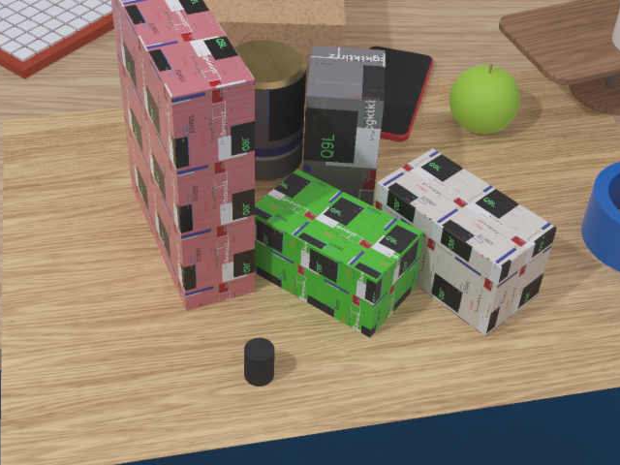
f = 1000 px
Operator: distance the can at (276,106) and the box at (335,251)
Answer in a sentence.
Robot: A string stretched from the can at (276,106) to the box at (335,251) would measure 0.163 m.
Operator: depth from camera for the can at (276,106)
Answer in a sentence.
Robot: Relative to the camera, the can at (276,106) sits at a depth of 0.860 m.
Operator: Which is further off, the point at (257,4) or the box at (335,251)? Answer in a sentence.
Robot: Of the point at (257,4) and the box at (335,251), the more distant from the viewpoint is the point at (257,4).
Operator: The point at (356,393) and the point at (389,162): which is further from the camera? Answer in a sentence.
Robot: From the camera's viewpoint, the farther of the point at (356,393) and the point at (389,162) is the point at (389,162).
